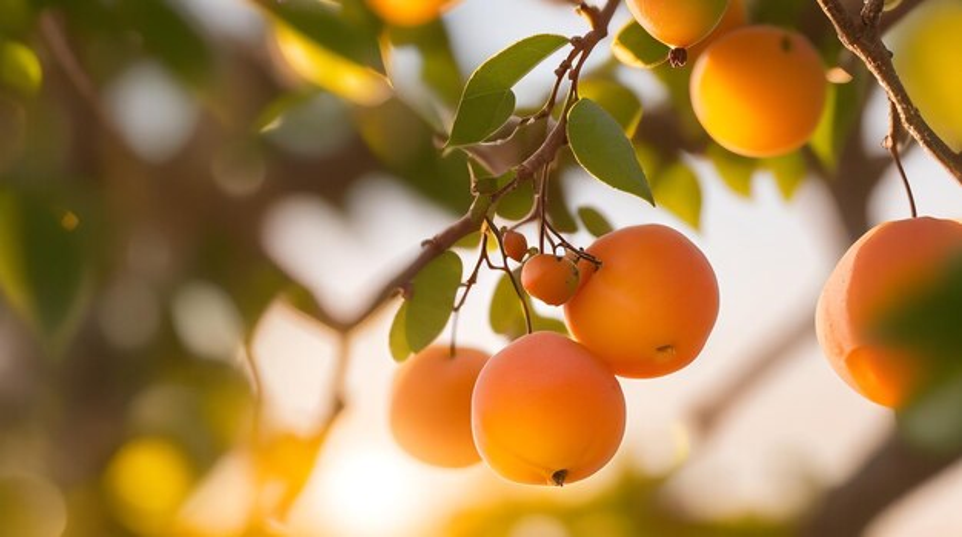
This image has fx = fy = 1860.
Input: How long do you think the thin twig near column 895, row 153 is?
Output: About 3.7 centimetres.
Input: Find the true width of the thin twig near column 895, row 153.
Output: About 0.2 centimetres.
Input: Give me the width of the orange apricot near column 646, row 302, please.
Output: About 4.6 centimetres.
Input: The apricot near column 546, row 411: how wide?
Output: About 4.5 centimetres.
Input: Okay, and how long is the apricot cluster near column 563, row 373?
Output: About 10.3 centimetres.
